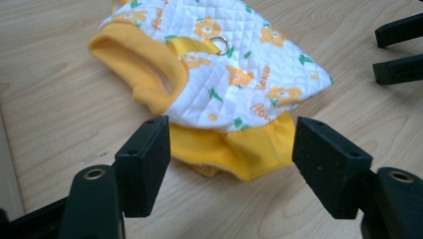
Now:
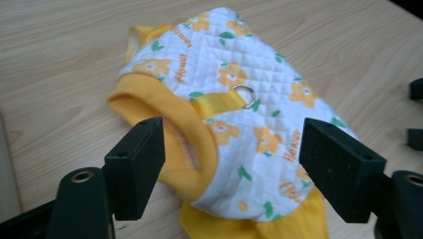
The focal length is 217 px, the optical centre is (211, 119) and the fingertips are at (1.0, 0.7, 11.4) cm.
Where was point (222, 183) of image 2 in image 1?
[192, 96]
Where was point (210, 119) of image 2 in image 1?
[183, 54]
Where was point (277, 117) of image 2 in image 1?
[249, 57]
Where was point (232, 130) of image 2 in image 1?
[204, 61]
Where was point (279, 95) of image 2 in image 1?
[250, 39]
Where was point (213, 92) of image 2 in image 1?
[188, 37]
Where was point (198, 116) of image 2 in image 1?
[173, 54]
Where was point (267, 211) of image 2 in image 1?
[236, 122]
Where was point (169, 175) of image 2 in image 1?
[142, 92]
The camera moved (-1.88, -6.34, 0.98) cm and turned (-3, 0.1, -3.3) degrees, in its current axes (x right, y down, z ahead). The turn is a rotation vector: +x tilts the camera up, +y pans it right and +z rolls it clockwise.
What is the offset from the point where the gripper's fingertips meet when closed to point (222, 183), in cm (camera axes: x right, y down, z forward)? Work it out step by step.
Match in image 1: (192, 96)
Lens distortion: small
Corrected for the turn = (192, 96) rotated by (3, -0.1, 3.3) degrees = (193, 83)
Parallax in y = 83 - 183 = -100 px
Pixels from centre = 83 - 119 = -36 px
Depth = (focal length * move down - pixels from centre * move ahead) / parallax = (217 * (-6.34) - (-36) * 0.98) / (-100) = (-1375.78 - (-35.28)) / (-100) = -1340.5 / (-100) = 13.4 cm
Right of the camera = (x - centre x) * depth / focal length = (222 - 211) * 13.4 / 217 = 0.7 cm
Down from the camera = (y - centre y) * depth / focal length = (183 - 119) * 13.4 / 217 = 4.0 cm
Offset = (right, down, depth) - fingertips = (0.7, 4.0, 13.4) - (1.0, 0.7, 11.4) = (-0.3, 3.3, 2.0) cm
Is that point where the fingertips would close? no
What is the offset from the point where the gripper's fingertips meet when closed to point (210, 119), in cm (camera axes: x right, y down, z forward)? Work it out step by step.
Match in image 1: (183, 54)
Lens distortion: small
Corrected for the turn = (183, 54) rotated by (3, -0.1, 3.3) degrees = (186, 40)
Parallax in y = 40 - 119 = -79 px
Pixels from centre = 40 - 119 = -79 px
Depth = (focal length * move down - pixels from centre * move ahead) / parallax = (217 * (-6.34) - (-79) * 0.98) / (-79) = (-1375.78 - (-77.42)) / (-79) = -1298.36 / (-79) = 16.4 cm
Right of the camera = (x - centre x) * depth / focal length = (210 - 211) * 16.4 / 217 = -0.1 cm
Down from the camera = (y - centre y) * depth / focal length = (119 - 119) * 16.4 / 217 = 0.0 cm
Offset = (right, down, depth) - fingertips = (-0.1, 0.0, 16.4) - (1.0, 0.7, 11.4) = (-1.1, -0.7, 5.0) cm
Is that point where the fingertips would close? no
